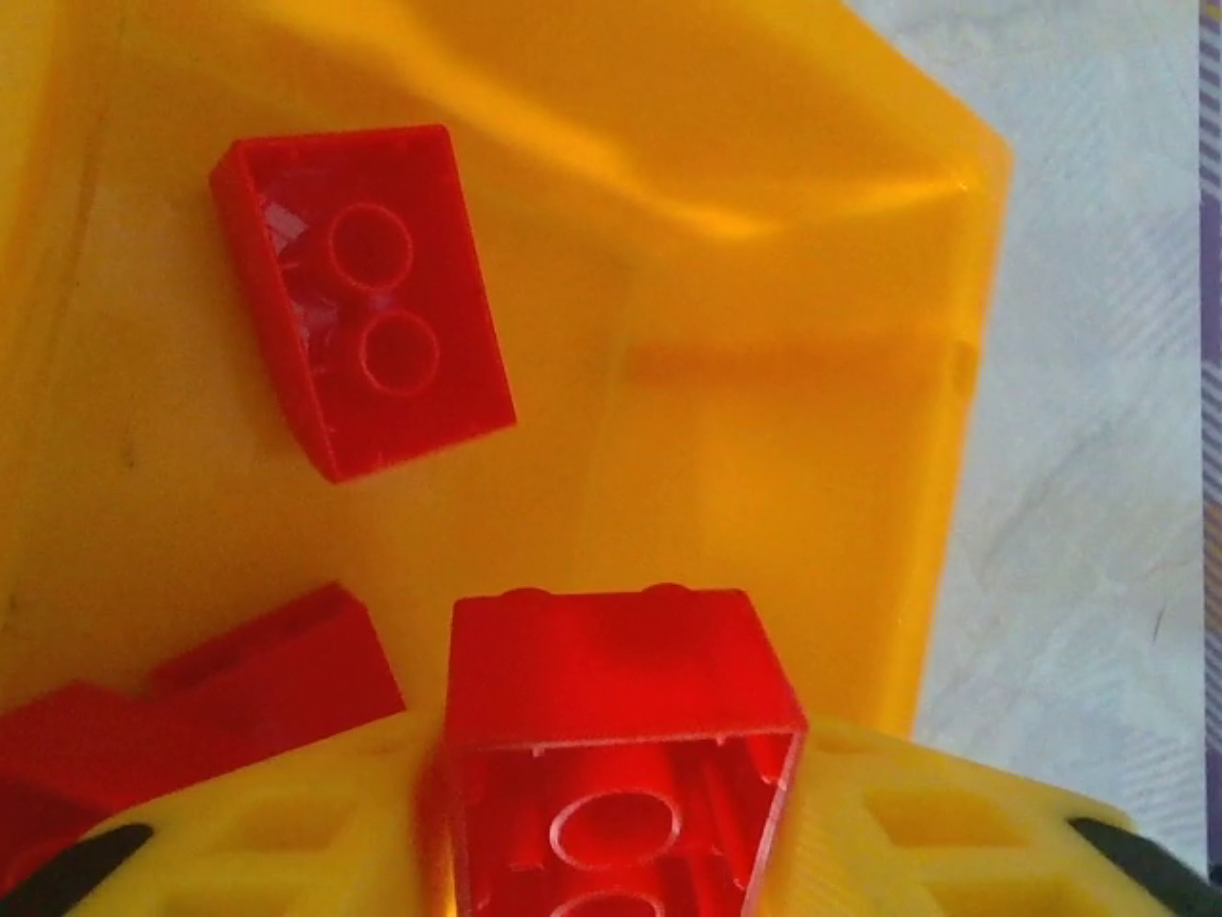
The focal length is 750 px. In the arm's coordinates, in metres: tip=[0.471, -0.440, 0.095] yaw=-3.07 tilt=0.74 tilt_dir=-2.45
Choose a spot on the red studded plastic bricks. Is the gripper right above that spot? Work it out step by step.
Red studded plastic bricks: at (363, 297)
Where the gripper would land: (606, 744)
Error right in the picture ≈ -0.016 m
Error up in the picture ≈ 0.059 m
Picture right, in the arm's axes = (cos(yaw), sin(yaw)) = (cos(-3.07), sin(-3.07)) = (-0.997, -0.072)
Picture up, in the arm's axes = (-sin(yaw), cos(yaw)) = (0.072, -0.997)
Move = error right * picture right + error up * picture up = -0.016 * (-0.997, -0.072) + 0.059 * (0.072, -0.997) = (0.020, -0.058) m
New position = tip + move = (0.471, -0.440) + (0.020, -0.058) = (0.491, -0.498) m
Distance to move = sqrt(0.020^2 + (-0.058)^2) = 0.061 m
Lined up (within 0.02 m)? 0.061 >= 0.02, so no
